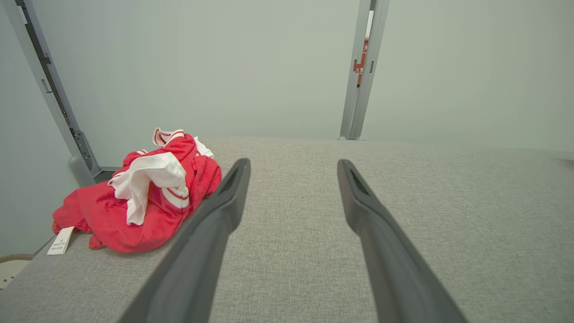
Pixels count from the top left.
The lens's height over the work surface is 8 inches.
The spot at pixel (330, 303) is 0 inches above the work surface.
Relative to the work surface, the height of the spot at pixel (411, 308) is 6 inches.
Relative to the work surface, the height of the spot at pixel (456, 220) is 0 inches.
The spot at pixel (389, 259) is 6 inches above the work surface.
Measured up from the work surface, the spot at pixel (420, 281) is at 6 inches.
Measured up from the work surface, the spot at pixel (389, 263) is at 6 inches.
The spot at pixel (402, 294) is 6 inches above the work surface.
